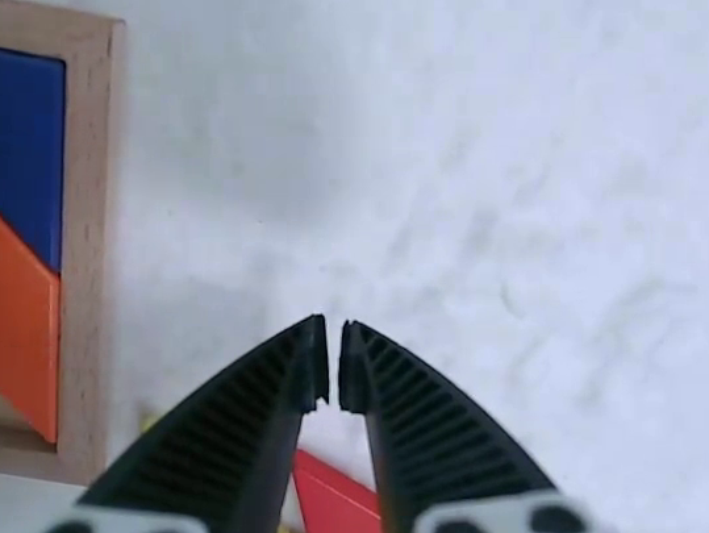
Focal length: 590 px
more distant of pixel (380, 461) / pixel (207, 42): pixel (207, 42)
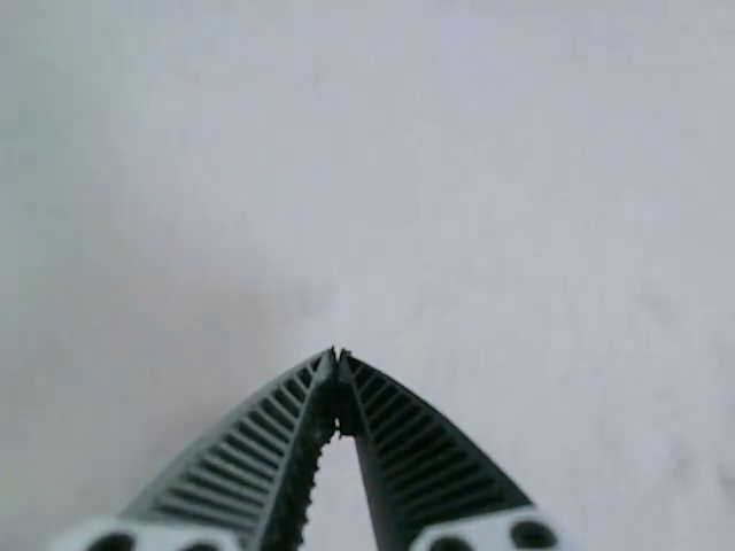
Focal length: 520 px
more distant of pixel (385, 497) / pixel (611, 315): pixel (611, 315)
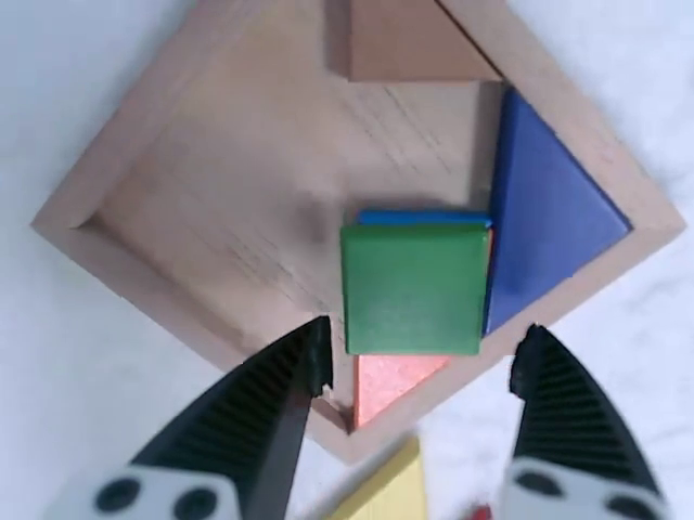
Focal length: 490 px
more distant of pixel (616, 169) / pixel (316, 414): pixel (316, 414)
